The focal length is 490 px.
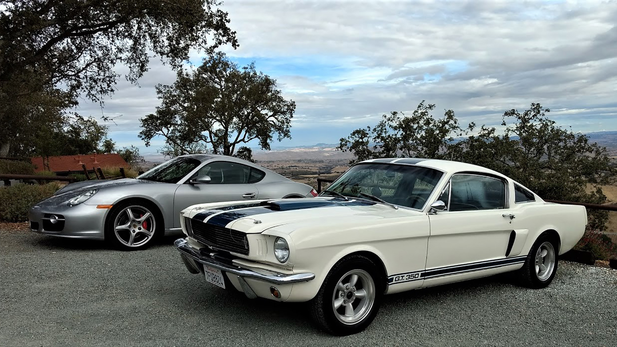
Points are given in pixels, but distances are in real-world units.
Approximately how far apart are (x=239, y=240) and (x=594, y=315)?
359 cm

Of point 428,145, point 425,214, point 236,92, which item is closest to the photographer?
point 425,214

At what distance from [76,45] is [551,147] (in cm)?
2083

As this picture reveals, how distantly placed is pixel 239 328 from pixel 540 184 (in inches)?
745

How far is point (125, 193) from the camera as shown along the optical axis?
688 cm

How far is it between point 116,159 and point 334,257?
55.6m

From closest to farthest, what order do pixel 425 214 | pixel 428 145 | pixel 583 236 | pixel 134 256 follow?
1. pixel 425 214
2. pixel 134 256
3. pixel 583 236
4. pixel 428 145

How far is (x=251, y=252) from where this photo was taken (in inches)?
150

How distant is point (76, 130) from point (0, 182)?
3472 centimetres

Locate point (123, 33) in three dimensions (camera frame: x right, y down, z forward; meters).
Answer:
(-5.22, -3.95, 13.70)

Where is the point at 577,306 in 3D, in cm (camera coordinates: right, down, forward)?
(282, 139, 509)

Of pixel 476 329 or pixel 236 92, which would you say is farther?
pixel 236 92

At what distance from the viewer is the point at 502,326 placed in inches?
172

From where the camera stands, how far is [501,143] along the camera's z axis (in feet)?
66.9

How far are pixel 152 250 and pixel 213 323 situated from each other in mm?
3178

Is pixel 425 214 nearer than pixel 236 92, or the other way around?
pixel 425 214

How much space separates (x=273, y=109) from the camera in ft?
141

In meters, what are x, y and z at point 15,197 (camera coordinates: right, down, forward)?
(-6.01, 0.50, 9.98)

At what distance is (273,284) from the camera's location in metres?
3.68

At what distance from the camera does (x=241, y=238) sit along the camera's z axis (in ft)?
13.0

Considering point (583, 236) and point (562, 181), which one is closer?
point (583, 236)

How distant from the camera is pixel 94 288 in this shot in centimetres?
516

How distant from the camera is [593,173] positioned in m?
22.4
